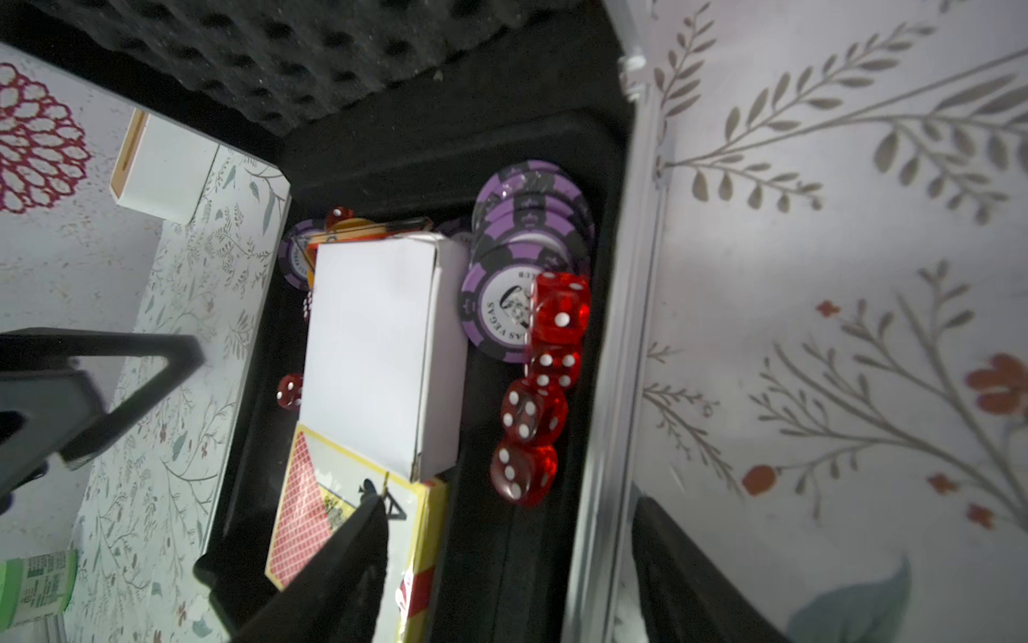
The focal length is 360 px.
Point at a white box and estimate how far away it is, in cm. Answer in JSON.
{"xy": [387, 340], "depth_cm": 13.3}
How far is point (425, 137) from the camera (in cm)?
14.7
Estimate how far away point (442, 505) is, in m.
0.13
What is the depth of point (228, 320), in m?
0.31
